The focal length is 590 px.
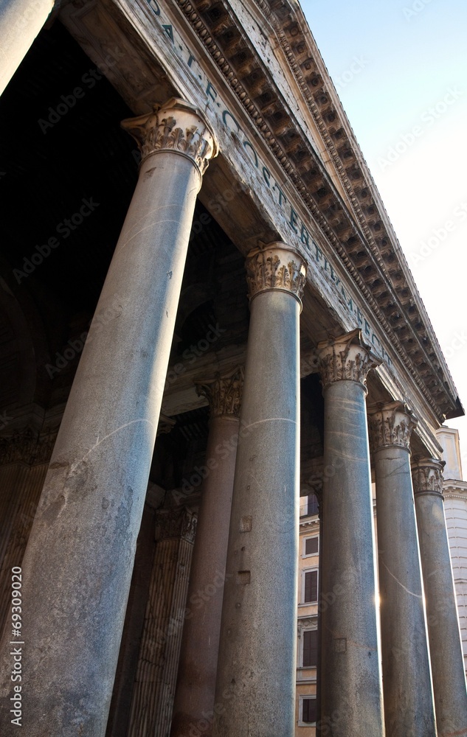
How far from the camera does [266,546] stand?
6391mm

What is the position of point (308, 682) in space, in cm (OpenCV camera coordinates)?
(275, 1159, 2184)

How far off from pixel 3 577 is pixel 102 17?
914cm

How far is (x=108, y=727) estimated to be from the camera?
39.3 ft

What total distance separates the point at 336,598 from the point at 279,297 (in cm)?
442

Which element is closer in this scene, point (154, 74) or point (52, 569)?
point (52, 569)

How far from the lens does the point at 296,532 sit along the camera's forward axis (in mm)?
6699

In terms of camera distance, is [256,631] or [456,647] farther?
[456,647]

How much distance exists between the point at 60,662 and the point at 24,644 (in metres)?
0.27

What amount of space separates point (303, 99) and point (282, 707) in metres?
10.7

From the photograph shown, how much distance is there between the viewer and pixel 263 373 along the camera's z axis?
7.69 m

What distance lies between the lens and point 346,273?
1166 cm

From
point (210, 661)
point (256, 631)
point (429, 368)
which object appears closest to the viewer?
point (256, 631)

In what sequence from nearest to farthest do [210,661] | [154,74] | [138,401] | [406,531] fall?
[138,401]
[154,74]
[210,661]
[406,531]

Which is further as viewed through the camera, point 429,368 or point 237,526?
point 429,368

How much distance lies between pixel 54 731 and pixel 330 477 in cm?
674

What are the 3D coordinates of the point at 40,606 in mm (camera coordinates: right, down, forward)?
(-1275, 1581, 3926)

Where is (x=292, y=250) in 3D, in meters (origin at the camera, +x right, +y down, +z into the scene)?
(0.89, -1.79, 8.95)

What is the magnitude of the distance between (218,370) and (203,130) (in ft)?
17.6

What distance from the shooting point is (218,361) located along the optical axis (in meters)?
11.8

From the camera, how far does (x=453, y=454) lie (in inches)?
1012

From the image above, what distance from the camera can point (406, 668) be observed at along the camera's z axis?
32.6ft

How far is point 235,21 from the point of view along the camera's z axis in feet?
26.5
